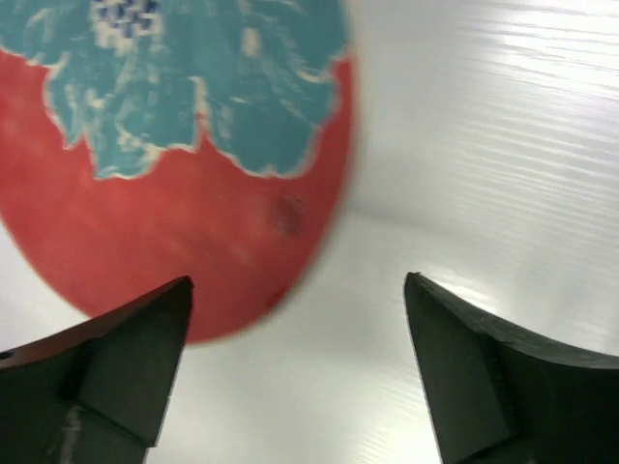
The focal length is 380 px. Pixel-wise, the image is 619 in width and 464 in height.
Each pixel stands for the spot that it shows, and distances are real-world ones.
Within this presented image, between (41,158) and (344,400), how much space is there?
20.9 cm

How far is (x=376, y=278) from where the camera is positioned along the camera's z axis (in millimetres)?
198

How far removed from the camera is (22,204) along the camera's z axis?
196mm

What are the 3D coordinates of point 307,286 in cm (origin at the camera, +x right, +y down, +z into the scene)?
(-0.2, 2.9, 21.2)

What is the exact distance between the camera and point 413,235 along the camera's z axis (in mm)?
186

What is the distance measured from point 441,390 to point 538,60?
134 millimetres

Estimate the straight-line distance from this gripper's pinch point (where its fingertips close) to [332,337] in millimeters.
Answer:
78

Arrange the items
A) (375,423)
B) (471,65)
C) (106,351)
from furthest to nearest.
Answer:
1. (375,423)
2. (471,65)
3. (106,351)

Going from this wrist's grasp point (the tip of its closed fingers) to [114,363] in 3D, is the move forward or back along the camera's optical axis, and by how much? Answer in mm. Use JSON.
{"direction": "back", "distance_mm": 58}

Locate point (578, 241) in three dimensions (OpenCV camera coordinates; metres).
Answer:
(0.115, 0.003, 0.163)

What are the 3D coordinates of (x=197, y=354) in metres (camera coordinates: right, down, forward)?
(-0.075, 0.079, 0.251)

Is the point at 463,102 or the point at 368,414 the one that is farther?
the point at 368,414

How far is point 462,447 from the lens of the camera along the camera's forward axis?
9.3 cm

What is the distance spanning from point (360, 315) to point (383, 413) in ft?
0.200

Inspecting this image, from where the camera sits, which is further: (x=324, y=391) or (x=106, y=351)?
(x=324, y=391)

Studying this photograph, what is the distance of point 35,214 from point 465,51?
0.729 feet

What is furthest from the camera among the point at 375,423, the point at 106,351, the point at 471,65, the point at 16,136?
the point at 375,423

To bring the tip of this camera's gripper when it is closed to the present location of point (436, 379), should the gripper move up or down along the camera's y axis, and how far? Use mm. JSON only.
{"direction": "down", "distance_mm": 24}

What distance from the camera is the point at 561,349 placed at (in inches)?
2.99

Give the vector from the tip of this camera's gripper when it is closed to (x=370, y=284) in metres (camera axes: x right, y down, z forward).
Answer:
(0.036, 0.007, 0.051)

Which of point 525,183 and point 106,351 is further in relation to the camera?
point 525,183

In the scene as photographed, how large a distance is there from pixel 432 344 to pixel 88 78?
0.180 m

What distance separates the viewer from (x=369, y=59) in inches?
6.80

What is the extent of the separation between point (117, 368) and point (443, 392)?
0.086m

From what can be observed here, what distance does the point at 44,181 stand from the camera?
0.637ft

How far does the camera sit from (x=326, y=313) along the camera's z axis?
21.2 cm

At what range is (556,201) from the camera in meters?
0.162
